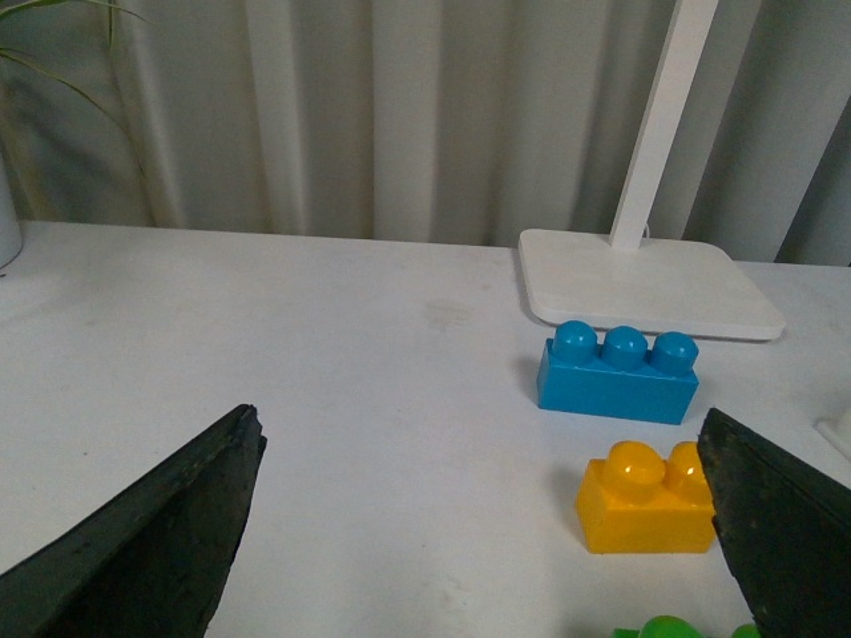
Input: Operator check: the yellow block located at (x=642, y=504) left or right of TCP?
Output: right
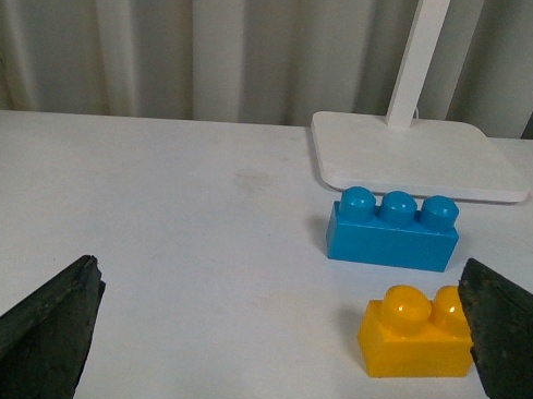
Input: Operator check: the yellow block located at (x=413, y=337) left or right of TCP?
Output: right
